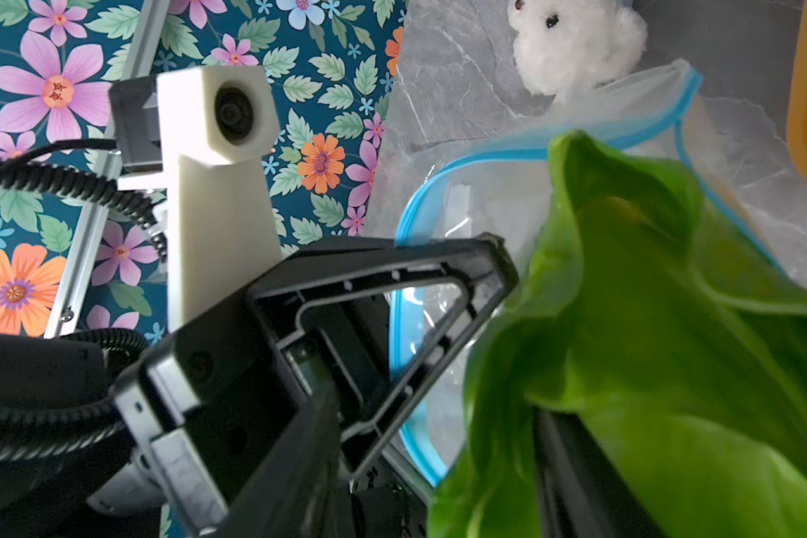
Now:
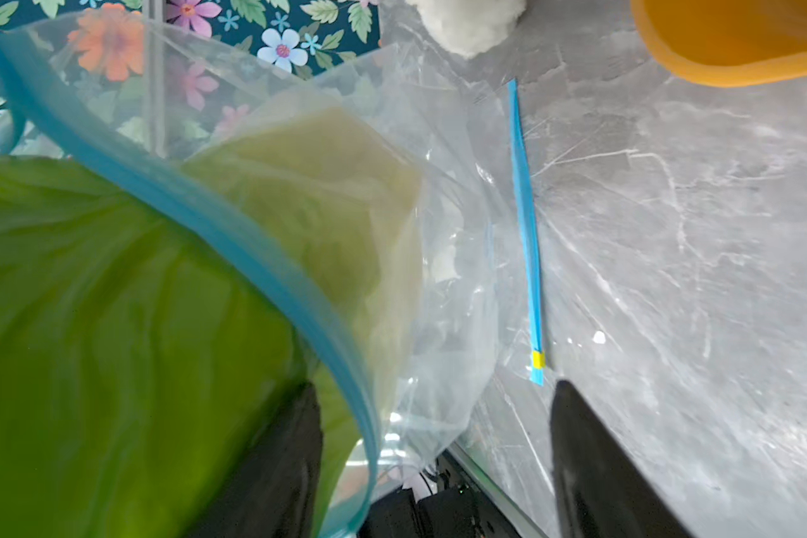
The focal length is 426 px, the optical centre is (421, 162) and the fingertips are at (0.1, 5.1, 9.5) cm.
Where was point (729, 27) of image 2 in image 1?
out of view
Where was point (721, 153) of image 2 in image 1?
[784, 259]
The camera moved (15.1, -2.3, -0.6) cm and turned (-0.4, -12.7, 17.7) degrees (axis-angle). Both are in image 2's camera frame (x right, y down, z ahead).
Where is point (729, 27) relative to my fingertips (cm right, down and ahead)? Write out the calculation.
Match in image 1: out of view, so can't triangulate
Depth by eye ≈ 20.6 cm
Right of the camera ≈ 14.9 cm
Down from the camera ≈ -6.1 cm
From the fingertips = (right, down, depth) - fingertips = (14.9, -6.1, 20.6) - (0.1, 5.1, 9.5) = (14.8, -11.2, 11.1) cm
Between the fingers? no
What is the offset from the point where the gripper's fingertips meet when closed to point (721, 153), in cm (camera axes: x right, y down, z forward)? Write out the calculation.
Match in image 1: (784, 259)
Lens distortion: small
With the camera's turn undone = (784, 259) rotated by (0.4, 12.7, -17.7) degrees = (1005, 119)
Parallax in x = 1005 - 721 = 284 px
Pixels from centre = 1005 - 421 = 584 px
Depth = (focal length * move right - pixels from centre * move ahead) / parallax = (426 * 15.1 - 584 * (-0.6)) / 284 = (6432.6 - (-350.4)) / 284 = 6783 / 284 = 23.9 cm
Right of the camera = (x - centre x) * depth / focal length = (721 - 421) * 23.9 / 426 = 16.8 cm
Down from the camera = (y - centre y) * depth / focal length = (153 - 162) * 23.9 / 426 = -0.5 cm
From the fingertips = (right, down, depth) - fingertips = (16.8, -0.5, 23.9) - (0.1, 5.1, 9.5) = (16.7, -5.6, 14.4) cm
Between the fingers? no
